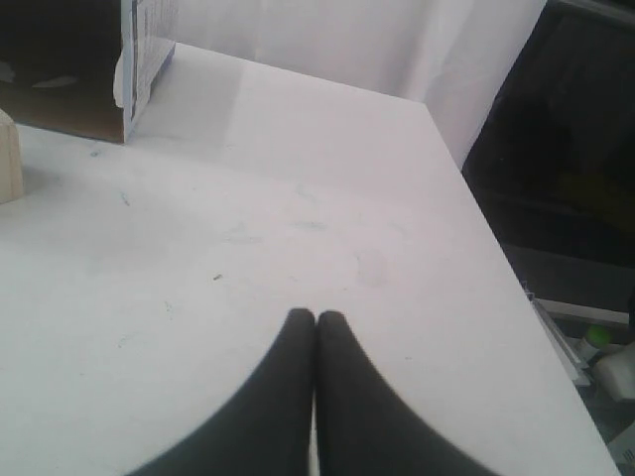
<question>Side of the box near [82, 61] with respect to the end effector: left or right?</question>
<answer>left</answer>
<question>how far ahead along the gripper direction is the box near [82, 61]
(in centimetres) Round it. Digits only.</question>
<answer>32</answer>
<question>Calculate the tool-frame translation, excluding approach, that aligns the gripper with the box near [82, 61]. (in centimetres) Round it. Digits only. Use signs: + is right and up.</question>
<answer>[-18, 5]</answer>
